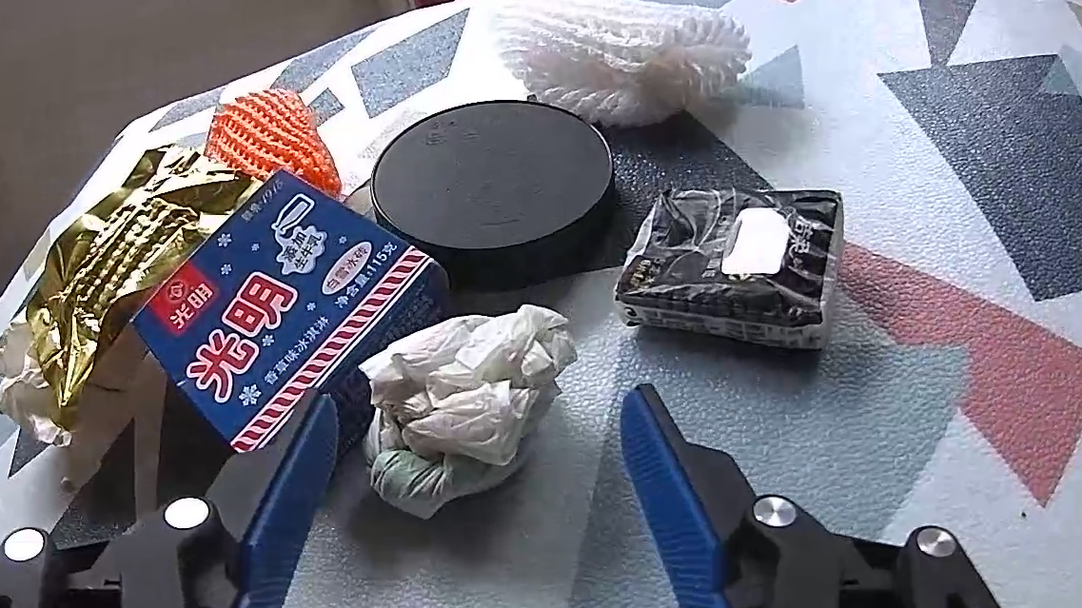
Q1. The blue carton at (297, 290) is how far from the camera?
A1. 17.9 centimetres.

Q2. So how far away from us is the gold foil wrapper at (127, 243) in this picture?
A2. 21.5 centimetres.

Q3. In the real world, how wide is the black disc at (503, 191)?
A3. About 8.7 centimetres, judging by the image.

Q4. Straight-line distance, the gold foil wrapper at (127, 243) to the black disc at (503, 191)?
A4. approx 15.7 centimetres

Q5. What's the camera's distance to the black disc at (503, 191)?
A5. 20.8 centimetres.

